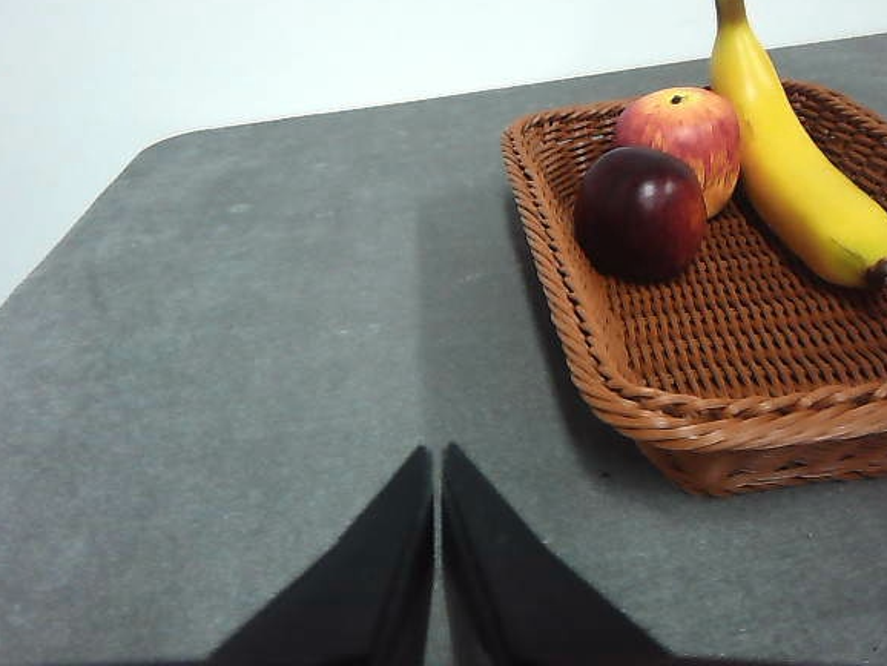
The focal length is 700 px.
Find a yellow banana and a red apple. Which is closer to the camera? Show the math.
Yellow banana: pixel (837, 229), depth ≈ 31.2 cm
Red apple: pixel (688, 121), depth ≈ 36.8 cm
Comparison: 31.2 < 36.8
Closer to the camera: yellow banana
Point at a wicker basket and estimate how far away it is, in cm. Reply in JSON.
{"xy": [752, 375], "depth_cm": 29.3}
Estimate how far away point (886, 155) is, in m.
0.350
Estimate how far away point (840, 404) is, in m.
0.203
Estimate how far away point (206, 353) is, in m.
0.379
